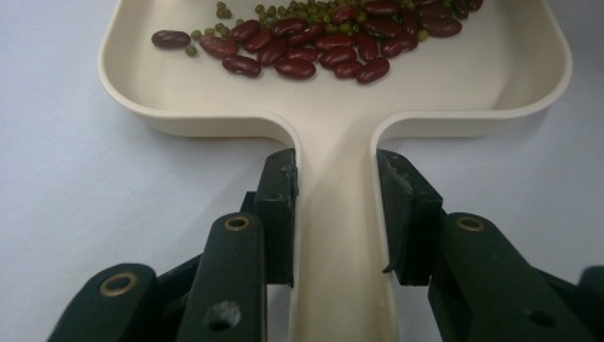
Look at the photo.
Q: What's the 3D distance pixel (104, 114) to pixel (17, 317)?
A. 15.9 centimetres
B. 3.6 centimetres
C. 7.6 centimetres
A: C
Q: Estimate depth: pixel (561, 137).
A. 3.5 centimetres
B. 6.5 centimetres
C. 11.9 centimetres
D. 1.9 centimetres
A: C
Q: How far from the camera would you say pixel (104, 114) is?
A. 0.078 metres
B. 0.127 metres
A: B
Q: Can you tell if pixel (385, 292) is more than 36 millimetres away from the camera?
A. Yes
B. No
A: A
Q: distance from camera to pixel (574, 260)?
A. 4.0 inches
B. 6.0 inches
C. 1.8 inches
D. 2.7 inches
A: A
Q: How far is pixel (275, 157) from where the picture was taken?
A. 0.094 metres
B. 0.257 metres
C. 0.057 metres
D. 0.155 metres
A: A
